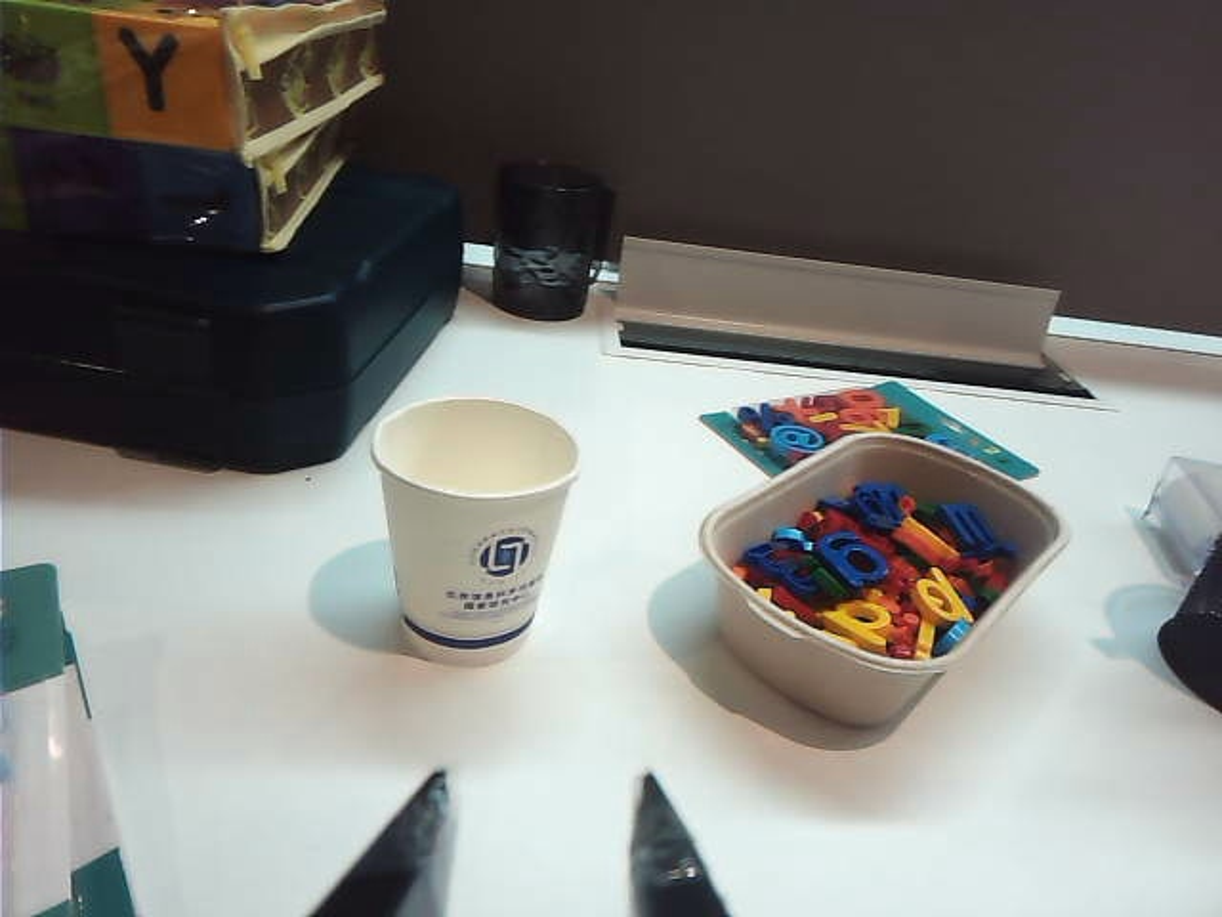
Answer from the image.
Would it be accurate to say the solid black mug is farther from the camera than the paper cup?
Yes.
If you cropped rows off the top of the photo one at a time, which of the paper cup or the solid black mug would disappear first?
The solid black mug.
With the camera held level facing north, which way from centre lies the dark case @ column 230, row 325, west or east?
West.
